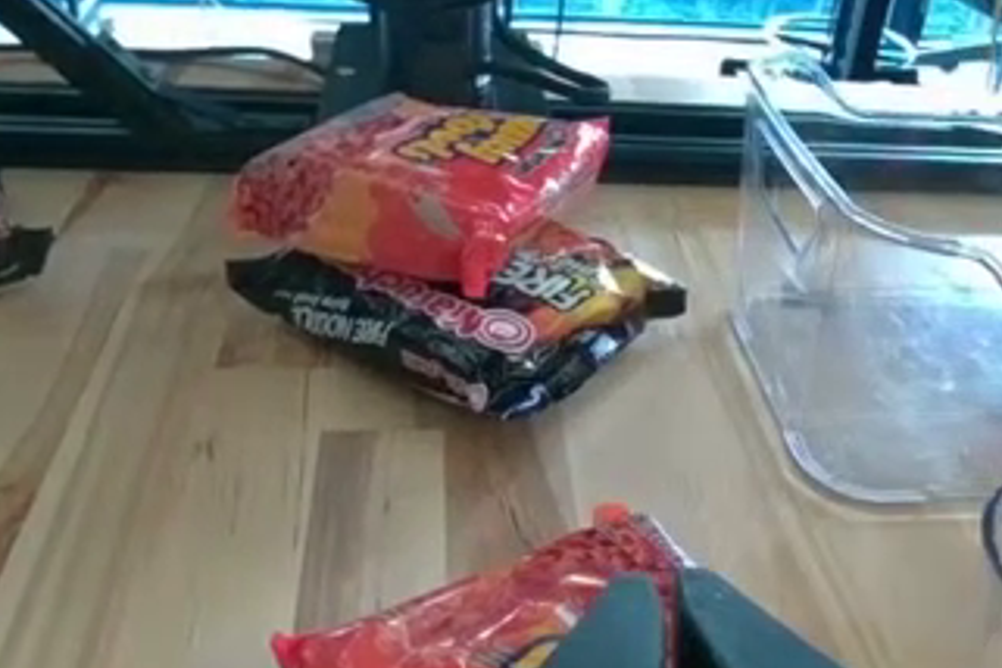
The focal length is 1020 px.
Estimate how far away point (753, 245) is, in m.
0.513
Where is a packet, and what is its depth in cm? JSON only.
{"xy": [410, 185], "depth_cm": 37.5}
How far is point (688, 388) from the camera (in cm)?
40.8
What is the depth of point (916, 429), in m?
0.398
